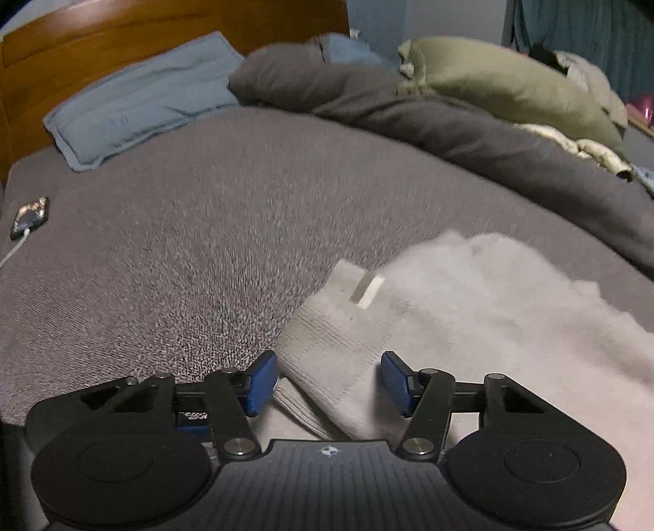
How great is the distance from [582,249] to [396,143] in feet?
1.479

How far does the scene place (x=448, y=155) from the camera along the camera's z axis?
558 mm

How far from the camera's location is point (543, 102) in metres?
0.524

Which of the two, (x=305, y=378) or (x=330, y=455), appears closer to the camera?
(x=330, y=455)

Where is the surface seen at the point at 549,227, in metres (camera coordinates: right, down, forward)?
(0.371, -0.096, 0.399)

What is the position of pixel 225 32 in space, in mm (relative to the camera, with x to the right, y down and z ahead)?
(-439, -1108, 931)

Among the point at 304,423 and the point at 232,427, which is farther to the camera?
the point at 304,423

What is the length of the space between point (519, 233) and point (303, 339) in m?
0.376

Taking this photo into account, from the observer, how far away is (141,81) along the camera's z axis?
0.722 metres

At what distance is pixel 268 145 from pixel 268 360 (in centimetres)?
56.2

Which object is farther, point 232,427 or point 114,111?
point 114,111

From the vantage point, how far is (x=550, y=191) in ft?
1.394

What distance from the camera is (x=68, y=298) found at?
0.248m

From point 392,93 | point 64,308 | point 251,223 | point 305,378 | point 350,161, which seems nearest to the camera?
point 305,378

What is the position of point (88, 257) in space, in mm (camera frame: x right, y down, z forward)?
(-302, -35, 300)

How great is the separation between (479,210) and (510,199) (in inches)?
4.55

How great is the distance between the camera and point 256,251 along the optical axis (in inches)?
12.60

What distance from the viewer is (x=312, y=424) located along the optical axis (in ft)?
0.575

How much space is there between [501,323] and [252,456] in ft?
0.792

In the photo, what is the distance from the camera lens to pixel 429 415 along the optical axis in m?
0.070

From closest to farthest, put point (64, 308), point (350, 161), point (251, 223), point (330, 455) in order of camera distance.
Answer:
point (330, 455)
point (64, 308)
point (251, 223)
point (350, 161)

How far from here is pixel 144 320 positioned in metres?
0.241

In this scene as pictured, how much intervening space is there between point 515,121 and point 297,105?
614mm
